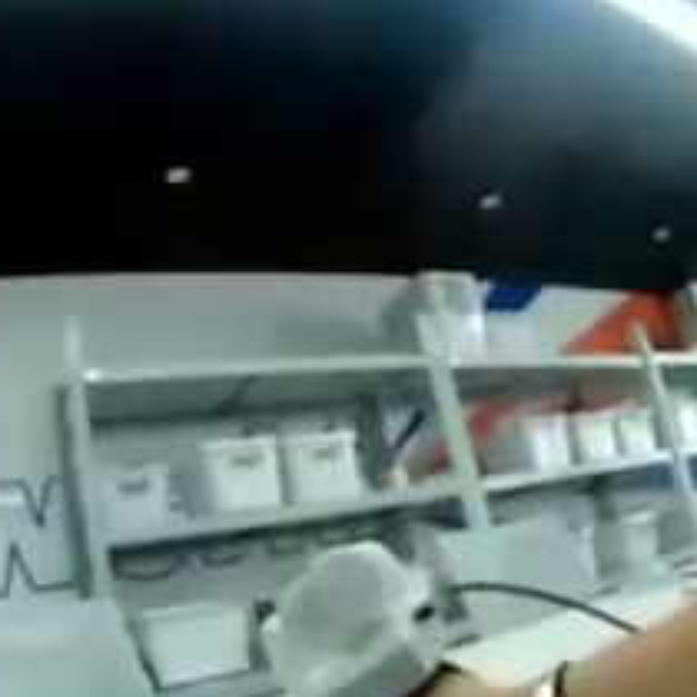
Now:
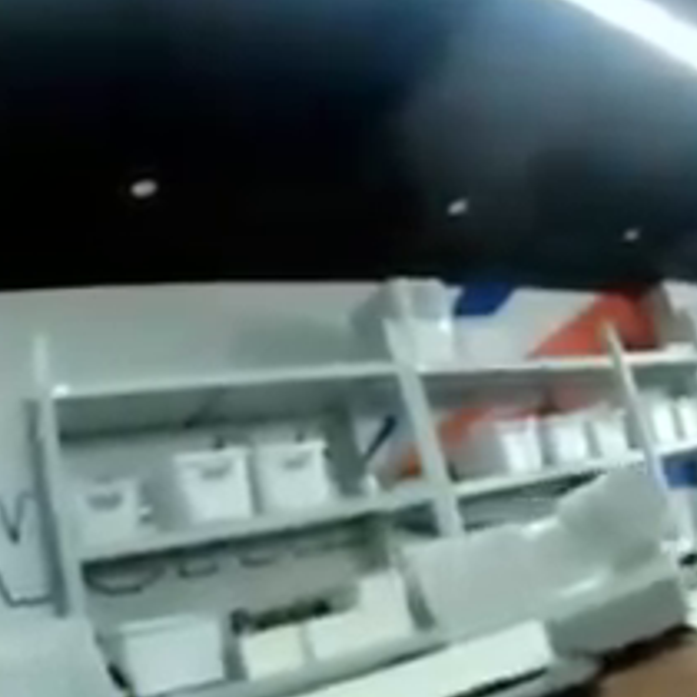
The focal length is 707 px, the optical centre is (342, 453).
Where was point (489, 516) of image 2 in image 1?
[516, 511]
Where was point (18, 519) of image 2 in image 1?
[44, 504]
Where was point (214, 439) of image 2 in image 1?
[243, 428]
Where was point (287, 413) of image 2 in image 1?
[317, 403]
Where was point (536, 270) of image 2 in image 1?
[563, 268]
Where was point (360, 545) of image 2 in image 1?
[386, 538]
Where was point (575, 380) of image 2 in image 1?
[604, 378]
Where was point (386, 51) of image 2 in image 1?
[424, 42]
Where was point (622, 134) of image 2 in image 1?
[655, 133]
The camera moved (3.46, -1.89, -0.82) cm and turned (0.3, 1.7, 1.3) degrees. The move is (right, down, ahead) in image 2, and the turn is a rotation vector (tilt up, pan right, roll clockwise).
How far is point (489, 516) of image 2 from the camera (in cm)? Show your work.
Same point in image 1: (516, 511)
Lens distortion: small
Without the rotation = (516, 511) rotated by (-0.3, -1.7, -1.3) degrees = (495, 511)
Disparity in x = 495 - 489 = 6 px, too small to triangulate
Estimated depth ~ 347.6 cm
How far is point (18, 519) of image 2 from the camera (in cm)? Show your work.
Same point in image 1: (44, 504)
Lens distortion: too large to triangulate
Estimated depth ~ 265.6 cm
